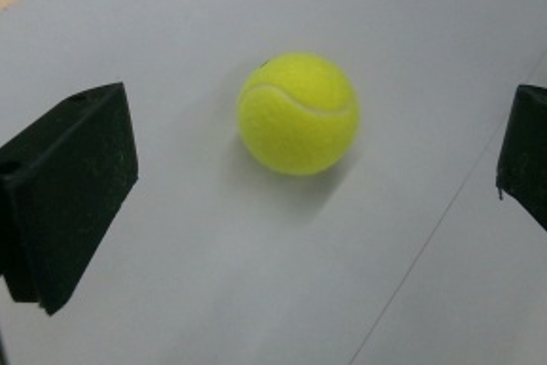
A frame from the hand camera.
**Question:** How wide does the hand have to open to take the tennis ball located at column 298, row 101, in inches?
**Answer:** In reality, the tennis ball located at column 298, row 101 is 2.5in wide.

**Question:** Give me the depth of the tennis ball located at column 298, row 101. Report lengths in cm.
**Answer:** From the viewpoint of this photo, the tennis ball located at column 298, row 101 is 19.9cm away.

